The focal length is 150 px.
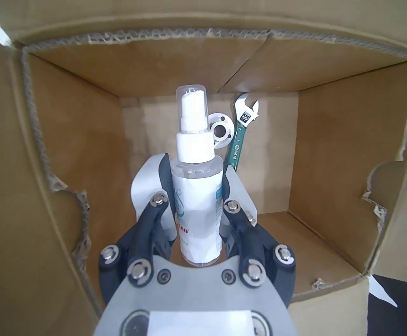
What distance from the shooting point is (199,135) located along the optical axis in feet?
0.315

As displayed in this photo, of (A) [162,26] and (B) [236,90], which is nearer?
(A) [162,26]

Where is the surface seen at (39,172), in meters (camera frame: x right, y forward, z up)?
(-0.101, 0.090, -0.001)

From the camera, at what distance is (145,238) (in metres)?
0.071

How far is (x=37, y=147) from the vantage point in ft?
0.291

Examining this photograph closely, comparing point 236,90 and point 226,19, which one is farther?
point 236,90

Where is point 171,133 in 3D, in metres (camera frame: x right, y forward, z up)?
(-0.041, 0.242, 0.059)

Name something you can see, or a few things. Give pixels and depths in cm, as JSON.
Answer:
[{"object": "spray bottle", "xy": [195, 207], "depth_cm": 10.8}]

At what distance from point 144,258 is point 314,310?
203 mm

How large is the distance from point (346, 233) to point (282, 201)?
0.380ft

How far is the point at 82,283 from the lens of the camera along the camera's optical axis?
11.6cm

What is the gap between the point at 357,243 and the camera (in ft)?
0.556

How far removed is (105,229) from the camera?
163 millimetres

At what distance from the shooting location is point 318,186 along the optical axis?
225mm

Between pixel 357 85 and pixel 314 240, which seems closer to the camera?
pixel 357 85

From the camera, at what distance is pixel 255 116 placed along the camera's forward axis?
23.7 centimetres

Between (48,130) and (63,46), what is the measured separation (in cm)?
5.3

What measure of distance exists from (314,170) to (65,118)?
0.311 metres
